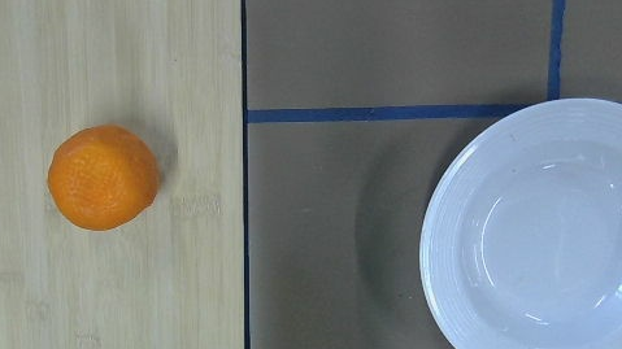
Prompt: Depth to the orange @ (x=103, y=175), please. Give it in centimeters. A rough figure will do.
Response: ~39 cm

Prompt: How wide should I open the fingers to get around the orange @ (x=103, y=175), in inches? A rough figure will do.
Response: ~3 in

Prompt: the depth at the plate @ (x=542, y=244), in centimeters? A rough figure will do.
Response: ~48 cm

